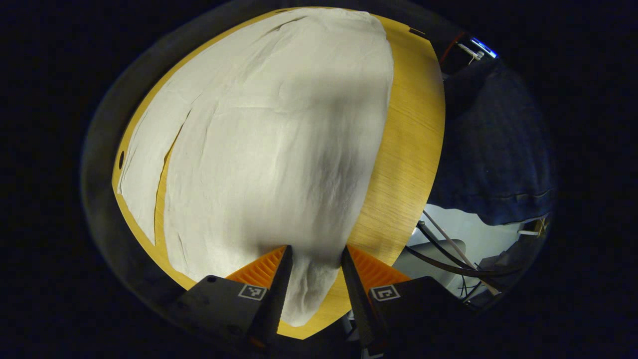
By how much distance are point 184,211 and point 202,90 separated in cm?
18.0

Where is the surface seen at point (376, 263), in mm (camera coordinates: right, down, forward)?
(42, 67, 98)

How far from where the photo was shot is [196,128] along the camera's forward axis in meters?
0.133

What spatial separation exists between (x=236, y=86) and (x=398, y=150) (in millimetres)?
194

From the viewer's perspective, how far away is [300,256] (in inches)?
5.26

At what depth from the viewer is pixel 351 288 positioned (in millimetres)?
89

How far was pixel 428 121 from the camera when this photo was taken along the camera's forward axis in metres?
0.132

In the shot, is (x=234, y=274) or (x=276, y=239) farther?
(x=276, y=239)

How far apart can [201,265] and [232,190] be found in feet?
0.426

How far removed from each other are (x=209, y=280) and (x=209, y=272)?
12.1 cm

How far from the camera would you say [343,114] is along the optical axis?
132 mm

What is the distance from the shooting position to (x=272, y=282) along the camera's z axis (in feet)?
0.260

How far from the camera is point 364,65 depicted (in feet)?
0.440

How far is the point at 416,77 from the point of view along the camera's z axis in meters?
0.133

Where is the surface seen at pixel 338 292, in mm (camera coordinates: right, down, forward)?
(21, 132, 132)

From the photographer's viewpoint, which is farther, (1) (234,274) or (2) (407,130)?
(2) (407,130)

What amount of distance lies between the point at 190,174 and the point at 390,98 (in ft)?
0.761

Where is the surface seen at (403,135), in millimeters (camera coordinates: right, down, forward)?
(82, -52, 133)

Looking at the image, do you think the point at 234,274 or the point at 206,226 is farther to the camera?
the point at 206,226

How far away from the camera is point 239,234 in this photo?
0.133 meters

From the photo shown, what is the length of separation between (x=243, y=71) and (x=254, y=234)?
216mm
